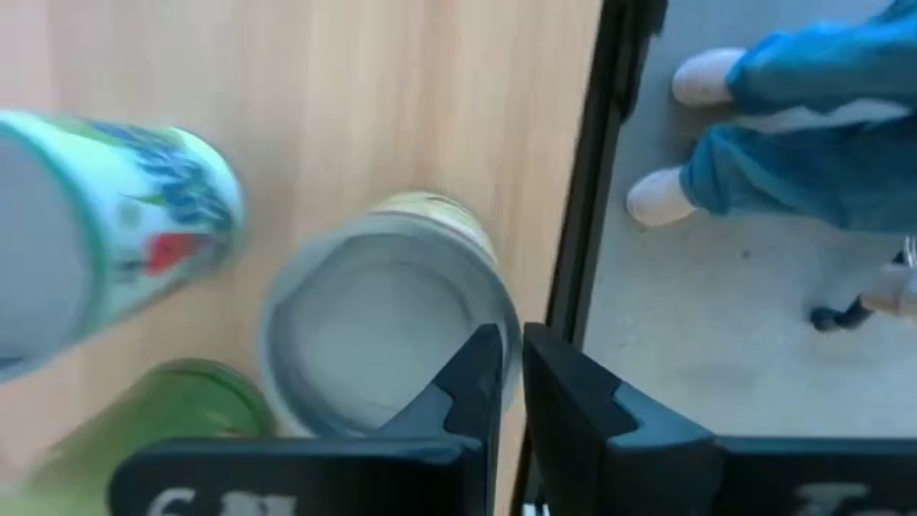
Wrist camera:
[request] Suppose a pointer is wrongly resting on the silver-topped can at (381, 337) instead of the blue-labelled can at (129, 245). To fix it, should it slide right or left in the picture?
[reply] Left.
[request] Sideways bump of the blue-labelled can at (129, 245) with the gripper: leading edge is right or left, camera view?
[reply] Left.
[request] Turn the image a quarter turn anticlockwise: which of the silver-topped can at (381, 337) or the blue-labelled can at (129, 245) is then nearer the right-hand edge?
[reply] The silver-topped can.
